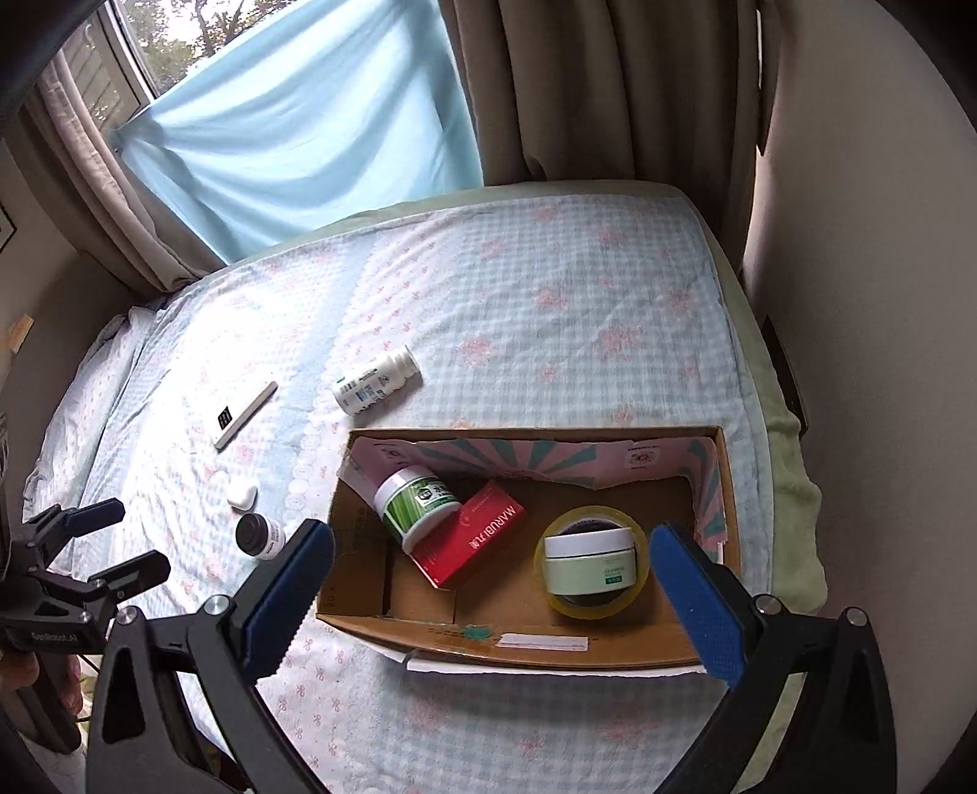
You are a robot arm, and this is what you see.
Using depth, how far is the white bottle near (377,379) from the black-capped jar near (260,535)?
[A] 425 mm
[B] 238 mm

B

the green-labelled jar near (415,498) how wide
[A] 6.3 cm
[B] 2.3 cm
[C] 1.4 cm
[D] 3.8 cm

A

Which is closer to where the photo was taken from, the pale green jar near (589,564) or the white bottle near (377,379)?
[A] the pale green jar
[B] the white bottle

A

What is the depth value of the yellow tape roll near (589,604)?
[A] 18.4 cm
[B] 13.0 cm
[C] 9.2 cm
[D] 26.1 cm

D

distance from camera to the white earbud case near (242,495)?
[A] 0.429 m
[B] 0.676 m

A

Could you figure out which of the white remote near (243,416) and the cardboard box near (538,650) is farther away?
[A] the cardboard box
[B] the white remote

B

